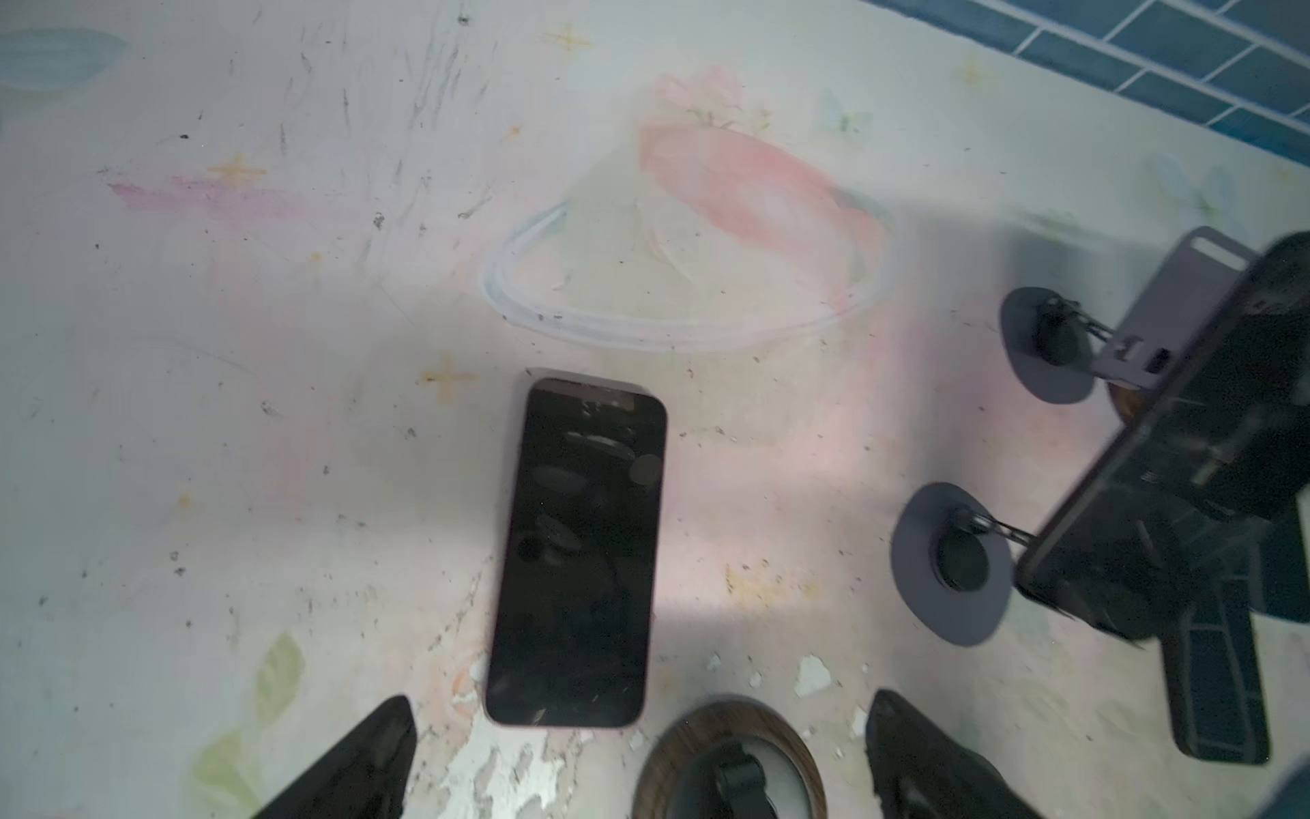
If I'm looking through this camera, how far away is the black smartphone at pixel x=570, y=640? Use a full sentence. As far as I can tell, the black smartphone at pixel x=570, y=640 is 20.8 centimeters from the camera.
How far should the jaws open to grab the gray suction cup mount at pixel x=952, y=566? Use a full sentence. The estimated width of the gray suction cup mount at pixel x=952, y=566 is 8.2 centimeters.
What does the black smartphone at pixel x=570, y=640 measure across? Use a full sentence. The true width of the black smartphone at pixel x=570, y=640 is 7.0 centimeters.
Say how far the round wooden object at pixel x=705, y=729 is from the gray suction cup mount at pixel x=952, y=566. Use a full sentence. Going straight from the round wooden object at pixel x=705, y=729 to the gray suction cup mount at pixel x=952, y=566 covers 16.8 centimeters.
